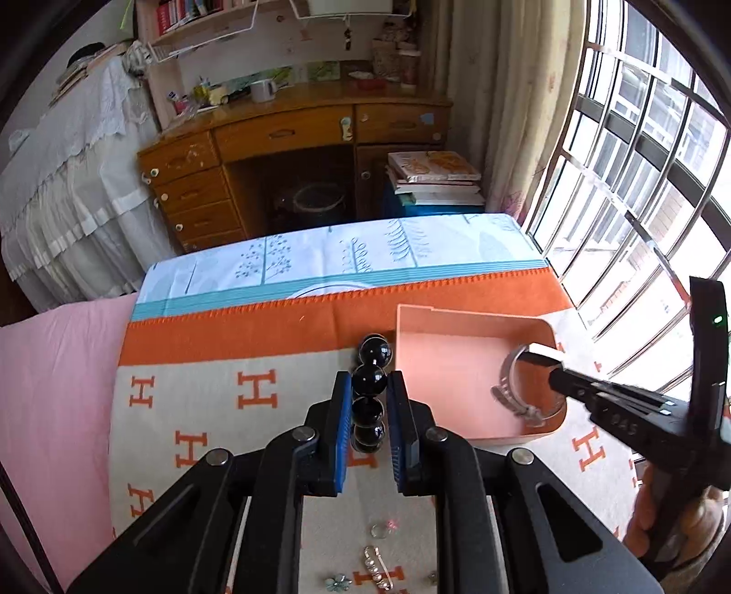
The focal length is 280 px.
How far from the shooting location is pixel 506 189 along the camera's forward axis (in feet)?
1.985

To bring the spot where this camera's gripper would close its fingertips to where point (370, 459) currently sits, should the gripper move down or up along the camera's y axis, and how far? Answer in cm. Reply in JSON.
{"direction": "down", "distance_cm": 10.5}

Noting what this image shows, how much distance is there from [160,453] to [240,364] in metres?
0.153

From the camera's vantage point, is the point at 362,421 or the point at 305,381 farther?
the point at 305,381

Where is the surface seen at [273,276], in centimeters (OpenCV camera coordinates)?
(-12.4, -4.6, 36.9)

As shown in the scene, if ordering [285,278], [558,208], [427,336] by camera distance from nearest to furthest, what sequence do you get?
[427,336]
[285,278]
[558,208]

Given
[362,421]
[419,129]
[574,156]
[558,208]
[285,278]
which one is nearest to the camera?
[362,421]

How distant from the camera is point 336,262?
1.247ft

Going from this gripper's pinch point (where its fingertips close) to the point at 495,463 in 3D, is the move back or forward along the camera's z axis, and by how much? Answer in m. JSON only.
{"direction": "back", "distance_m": 0.067}

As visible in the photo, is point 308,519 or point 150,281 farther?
point 150,281

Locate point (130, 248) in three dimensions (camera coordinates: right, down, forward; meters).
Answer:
(-1.029, -0.270, 0.899)

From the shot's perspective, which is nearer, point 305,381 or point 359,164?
point 305,381

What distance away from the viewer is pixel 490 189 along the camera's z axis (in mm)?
693

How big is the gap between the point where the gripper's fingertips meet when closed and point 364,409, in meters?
0.013

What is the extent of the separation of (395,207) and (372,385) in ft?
2.614

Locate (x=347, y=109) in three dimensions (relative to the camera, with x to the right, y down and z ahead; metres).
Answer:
(-0.052, -0.658, 0.750)

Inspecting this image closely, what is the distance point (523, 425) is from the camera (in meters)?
0.242

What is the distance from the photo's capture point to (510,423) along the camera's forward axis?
0.245 metres

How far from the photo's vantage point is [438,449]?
6.8cm

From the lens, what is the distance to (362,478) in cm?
22.6

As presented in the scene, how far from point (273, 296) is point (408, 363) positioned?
190 millimetres

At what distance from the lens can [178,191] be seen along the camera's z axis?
870 mm

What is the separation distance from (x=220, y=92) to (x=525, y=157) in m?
1.263

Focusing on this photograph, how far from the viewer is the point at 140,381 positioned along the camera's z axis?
27.5 cm

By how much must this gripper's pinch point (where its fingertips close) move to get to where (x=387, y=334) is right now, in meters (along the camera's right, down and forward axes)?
(0.026, -0.008, 0.183)

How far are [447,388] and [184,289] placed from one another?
38.4 centimetres

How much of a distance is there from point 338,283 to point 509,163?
0.547 metres
